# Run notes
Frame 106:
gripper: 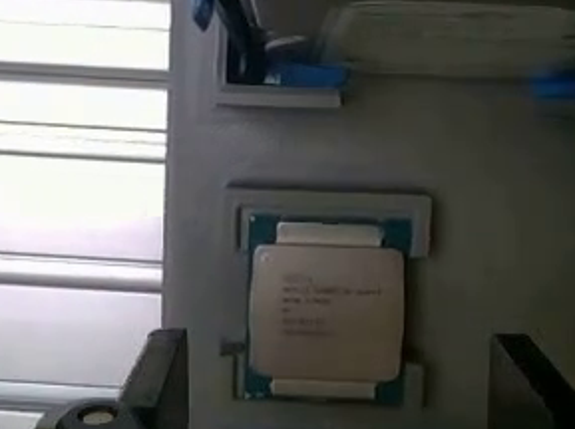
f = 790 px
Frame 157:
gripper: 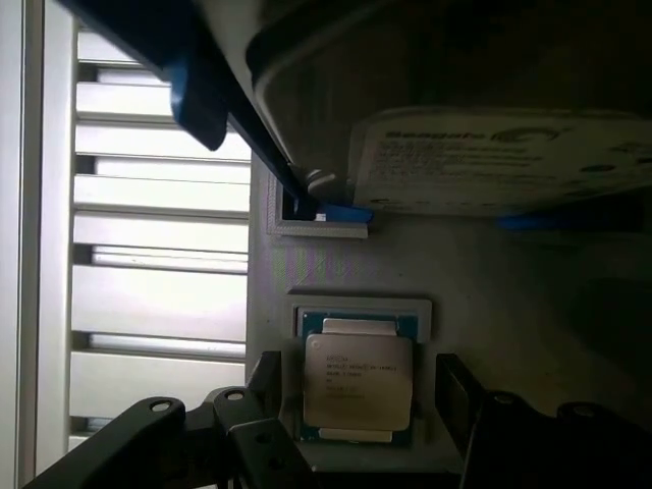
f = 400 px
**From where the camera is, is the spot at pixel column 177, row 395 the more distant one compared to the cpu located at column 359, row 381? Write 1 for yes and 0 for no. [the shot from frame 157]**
1

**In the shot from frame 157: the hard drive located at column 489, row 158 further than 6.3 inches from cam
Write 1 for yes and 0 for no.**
0

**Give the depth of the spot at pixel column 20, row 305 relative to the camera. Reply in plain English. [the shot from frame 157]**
Looking through the camera, the spot at pixel column 20, row 305 is about 7.1 inches away.

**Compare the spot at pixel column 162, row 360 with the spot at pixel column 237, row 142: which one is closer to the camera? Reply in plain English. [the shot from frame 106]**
In the comparison between the spot at pixel column 162, row 360 and the spot at pixel column 237, row 142, the closer to the camera is the spot at pixel column 162, row 360.

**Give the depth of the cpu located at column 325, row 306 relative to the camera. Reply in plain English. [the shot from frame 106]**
Seen from the camera, the cpu located at column 325, row 306 lies at a depth of 8.6 inches.

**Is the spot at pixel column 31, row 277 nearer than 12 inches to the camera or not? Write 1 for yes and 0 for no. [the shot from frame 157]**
1

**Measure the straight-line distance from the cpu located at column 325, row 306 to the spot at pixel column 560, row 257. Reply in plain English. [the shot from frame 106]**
The distance from the cpu located at column 325, row 306 to the spot at pixel column 560, row 257 is 2.8 inches.

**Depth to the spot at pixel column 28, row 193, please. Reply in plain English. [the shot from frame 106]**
The spot at pixel column 28, row 193 lies at roughly 9.2 inches from the camera.

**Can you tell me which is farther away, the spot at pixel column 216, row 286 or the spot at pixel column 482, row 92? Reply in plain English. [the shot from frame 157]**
Of the spot at pixel column 216, row 286 and the spot at pixel column 482, row 92, the one with the larger depth is the spot at pixel column 216, row 286.

